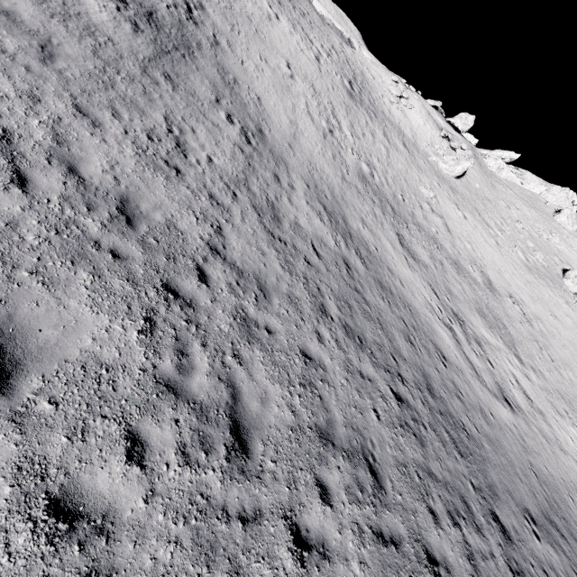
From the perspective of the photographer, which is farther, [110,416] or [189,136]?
[189,136]

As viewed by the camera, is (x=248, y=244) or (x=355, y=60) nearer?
(x=248, y=244)

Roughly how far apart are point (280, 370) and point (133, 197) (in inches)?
234

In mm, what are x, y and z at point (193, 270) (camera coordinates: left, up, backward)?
(2470, 457, -7492)

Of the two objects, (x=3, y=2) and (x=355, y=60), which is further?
(x=355, y=60)

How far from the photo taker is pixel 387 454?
8219 mm

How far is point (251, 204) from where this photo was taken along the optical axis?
10891 mm

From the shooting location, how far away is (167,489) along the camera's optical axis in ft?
15.4

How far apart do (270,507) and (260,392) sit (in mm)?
2163

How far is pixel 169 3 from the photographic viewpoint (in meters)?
14.1

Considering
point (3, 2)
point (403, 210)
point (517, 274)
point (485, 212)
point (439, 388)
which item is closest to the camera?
point (3, 2)

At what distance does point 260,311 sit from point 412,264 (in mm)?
14263

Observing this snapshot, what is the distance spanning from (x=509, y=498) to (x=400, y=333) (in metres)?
7.10

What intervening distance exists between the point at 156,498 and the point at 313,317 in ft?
20.6

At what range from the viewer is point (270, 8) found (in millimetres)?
24828

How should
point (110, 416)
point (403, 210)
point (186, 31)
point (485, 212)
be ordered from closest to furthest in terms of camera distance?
point (110, 416) < point (186, 31) < point (403, 210) < point (485, 212)

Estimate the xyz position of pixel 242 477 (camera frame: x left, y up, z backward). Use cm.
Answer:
(87, -361, -551)

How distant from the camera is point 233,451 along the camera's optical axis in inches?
223

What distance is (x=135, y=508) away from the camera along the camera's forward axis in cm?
434

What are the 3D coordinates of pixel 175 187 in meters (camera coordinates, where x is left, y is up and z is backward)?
(3.42, 3.07, -8.73)

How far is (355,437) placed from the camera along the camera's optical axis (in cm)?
784

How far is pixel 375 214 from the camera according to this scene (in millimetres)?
19531

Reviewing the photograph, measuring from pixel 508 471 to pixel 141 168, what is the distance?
58.1 ft
